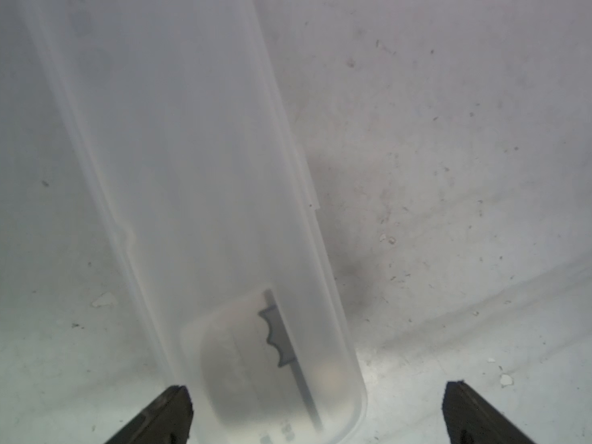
With the gripper as reference, the label at (244, 375) sits to the left.
With the gripper as reference, the frosted case at (203, 209) sits to the left.
Along where the gripper points, the separation between its tips and the frosted case at (203, 209) is 4 cm.
The tool-frame vertical offset from the gripper line to the frosted case at (203, 209) comes out to 5 cm up.
Ignoring sideways offset, the label at (244, 375) is ahead of the fingertips along the tool axis by 2 cm.
